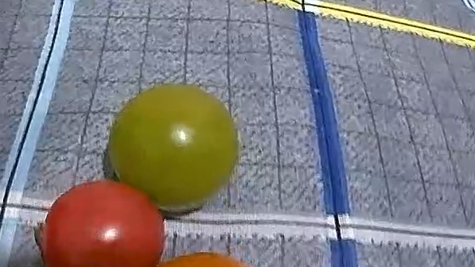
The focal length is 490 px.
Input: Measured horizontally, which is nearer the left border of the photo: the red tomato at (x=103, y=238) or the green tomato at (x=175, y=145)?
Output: the red tomato
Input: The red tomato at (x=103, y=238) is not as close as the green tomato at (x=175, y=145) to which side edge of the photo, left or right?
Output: right
